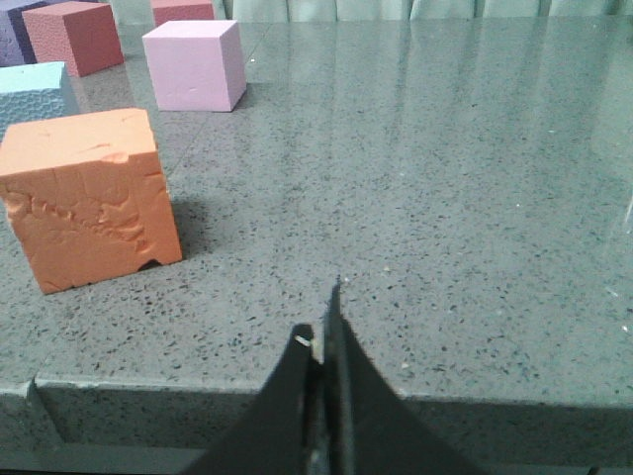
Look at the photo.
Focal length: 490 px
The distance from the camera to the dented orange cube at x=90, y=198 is 20.7 centimeters.
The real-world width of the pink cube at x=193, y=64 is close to 8.4 centimeters.
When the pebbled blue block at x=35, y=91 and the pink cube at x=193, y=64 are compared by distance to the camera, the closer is the pebbled blue block.
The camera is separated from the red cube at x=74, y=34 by 48.8 centimeters.
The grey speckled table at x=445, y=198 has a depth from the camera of 28.1 centimeters.
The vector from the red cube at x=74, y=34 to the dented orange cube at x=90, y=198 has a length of 36.2 centimeters.
